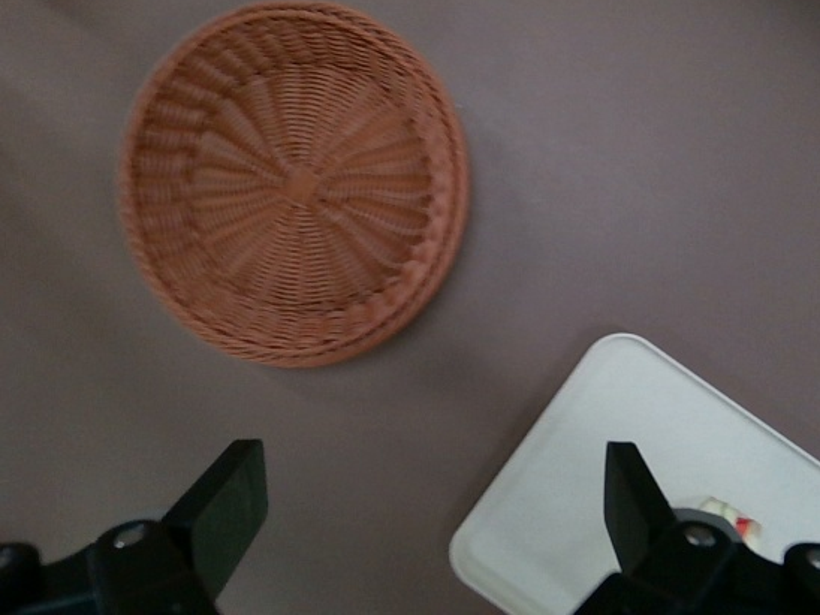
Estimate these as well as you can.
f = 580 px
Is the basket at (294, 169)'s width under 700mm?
Yep.

